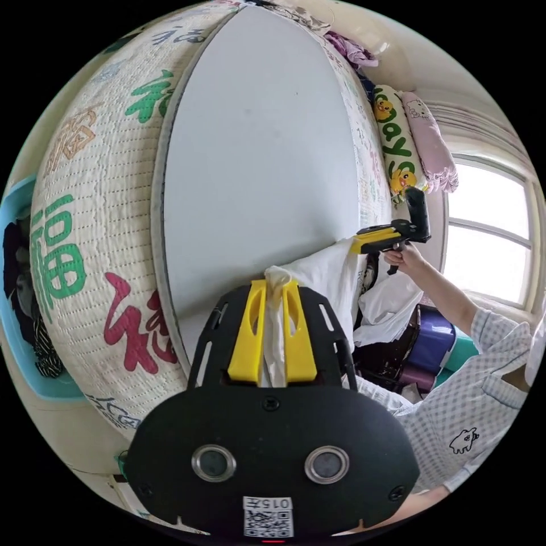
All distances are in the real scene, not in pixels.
Pixel <325, 161> and pixel <345, 207> are 11.4 cm apart.
The z-distance from the camera to pixel <248, 341> is 7.5 cm.
The picture puts pixel <151, 319> at a depth of 11.6 cm.
Pixel <224, 202> lies at a distance from pixel <169, 368> of about 17.7 cm.
From where the picture was taken, pixel <224, 202> is about 13.4 cm away.
The distance from pixel <248, 341> to pixel <151, 319> is 10.8 cm.
Pixel <316, 251> lies at roughly 24.9 cm from the camera.
